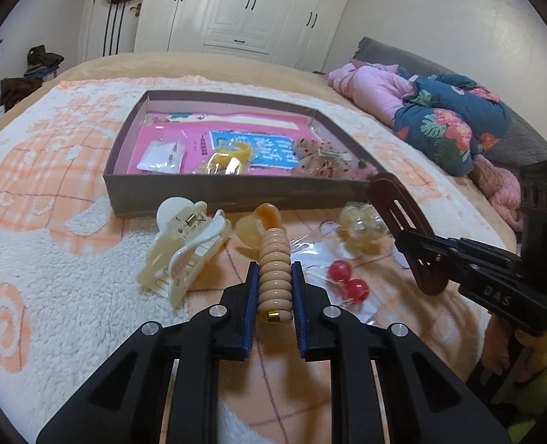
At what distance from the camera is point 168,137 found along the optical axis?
231 millimetres

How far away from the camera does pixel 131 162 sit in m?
0.183

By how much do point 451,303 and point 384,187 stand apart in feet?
0.483

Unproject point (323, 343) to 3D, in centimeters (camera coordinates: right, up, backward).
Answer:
(1.7, -4.2, -6.7)

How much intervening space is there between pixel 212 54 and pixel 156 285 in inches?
61.97

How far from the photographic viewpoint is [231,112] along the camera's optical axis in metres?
0.324

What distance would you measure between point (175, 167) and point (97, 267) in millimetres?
110

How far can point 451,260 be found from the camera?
0.364 ft

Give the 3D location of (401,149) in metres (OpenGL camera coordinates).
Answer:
(0.344, 0.194, -0.503)

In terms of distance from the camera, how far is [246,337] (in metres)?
0.070

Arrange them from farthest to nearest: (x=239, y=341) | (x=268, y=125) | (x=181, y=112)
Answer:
(x=268, y=125) → (x=181, y=112) → (x=239, y=341)

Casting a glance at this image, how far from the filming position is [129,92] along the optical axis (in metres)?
0.319

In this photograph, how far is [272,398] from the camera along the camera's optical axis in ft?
0.283

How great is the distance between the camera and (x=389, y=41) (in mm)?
1419

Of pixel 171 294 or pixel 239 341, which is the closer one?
pixel 239 341

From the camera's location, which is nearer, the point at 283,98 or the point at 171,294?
the point at 171,294

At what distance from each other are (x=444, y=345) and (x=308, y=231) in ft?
0.541

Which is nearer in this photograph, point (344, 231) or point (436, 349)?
point (436, 349)

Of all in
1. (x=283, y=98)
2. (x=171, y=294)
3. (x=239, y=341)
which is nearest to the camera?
(x=239, y=341)

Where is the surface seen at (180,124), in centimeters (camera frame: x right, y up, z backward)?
(-12.6, 13.2, -26.3)

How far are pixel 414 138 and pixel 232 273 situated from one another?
2.531ft

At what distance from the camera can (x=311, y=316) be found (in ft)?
0.259

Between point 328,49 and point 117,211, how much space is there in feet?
10.439
